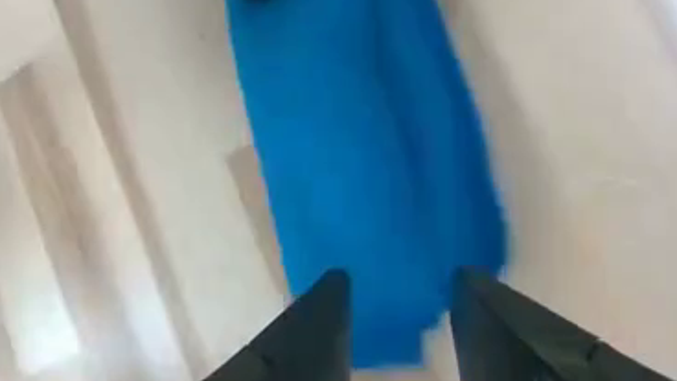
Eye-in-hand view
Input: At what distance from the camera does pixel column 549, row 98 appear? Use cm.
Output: about 14.7 centimetres
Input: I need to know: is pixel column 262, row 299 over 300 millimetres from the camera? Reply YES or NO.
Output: NO
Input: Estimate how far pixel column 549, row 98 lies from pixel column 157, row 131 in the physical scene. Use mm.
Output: about 131 millimetres
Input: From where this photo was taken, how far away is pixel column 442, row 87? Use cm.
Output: about 15.7 centimetres
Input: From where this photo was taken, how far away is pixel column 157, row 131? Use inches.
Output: about 8.2 inches
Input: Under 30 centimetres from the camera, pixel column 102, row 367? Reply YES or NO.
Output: YES
